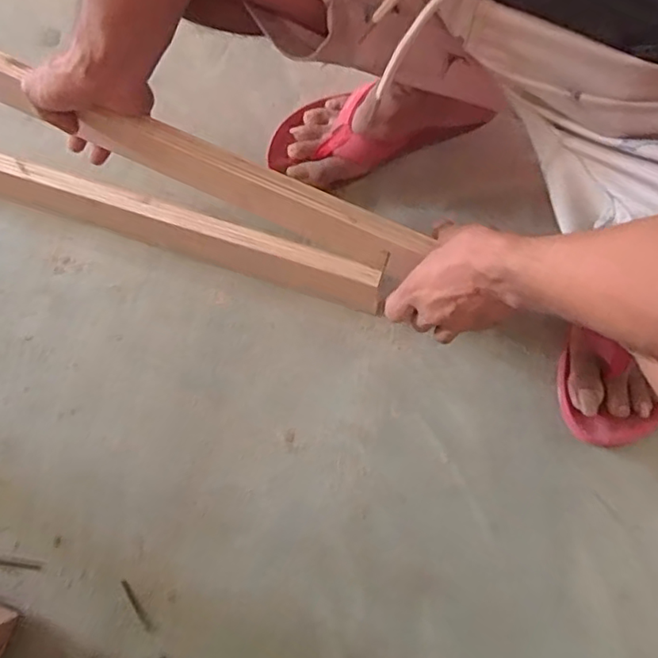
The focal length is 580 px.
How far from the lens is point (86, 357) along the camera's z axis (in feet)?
1.971

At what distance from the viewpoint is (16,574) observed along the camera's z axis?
1.769ft

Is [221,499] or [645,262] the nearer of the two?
[645,262]

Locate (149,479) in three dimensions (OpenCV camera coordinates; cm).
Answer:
(-17.5, 14.6, 56.6)

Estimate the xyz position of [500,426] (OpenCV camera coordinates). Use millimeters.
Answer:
(166, 95, 563)

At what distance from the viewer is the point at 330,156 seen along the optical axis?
2.042 feet

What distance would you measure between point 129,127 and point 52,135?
27.0 cm

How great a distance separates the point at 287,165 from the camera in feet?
2.110

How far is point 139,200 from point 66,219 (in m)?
0.127

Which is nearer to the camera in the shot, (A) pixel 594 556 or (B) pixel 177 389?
(A) pixel 594 556

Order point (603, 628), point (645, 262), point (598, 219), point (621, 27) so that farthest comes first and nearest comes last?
point (603, 628), point (598, 219), point (621, 27), point (645, 262)

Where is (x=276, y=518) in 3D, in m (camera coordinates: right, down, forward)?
(-0.049, 0.178, 0.545)

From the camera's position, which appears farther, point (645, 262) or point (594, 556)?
point (594, 556)

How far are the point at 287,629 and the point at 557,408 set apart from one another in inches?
12.73

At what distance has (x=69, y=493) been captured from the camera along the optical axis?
1.850 ft

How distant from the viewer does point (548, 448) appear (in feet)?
1.825

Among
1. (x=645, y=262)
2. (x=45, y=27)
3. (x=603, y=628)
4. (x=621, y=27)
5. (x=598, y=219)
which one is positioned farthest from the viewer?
(x=45, y=27)

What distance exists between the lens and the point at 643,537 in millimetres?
529

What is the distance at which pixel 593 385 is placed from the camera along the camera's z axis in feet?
1.780

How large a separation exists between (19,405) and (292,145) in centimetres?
39.8

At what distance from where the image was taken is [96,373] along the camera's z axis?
598 millimetres

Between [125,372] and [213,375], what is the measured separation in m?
0.092

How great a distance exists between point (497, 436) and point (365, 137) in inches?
12.87
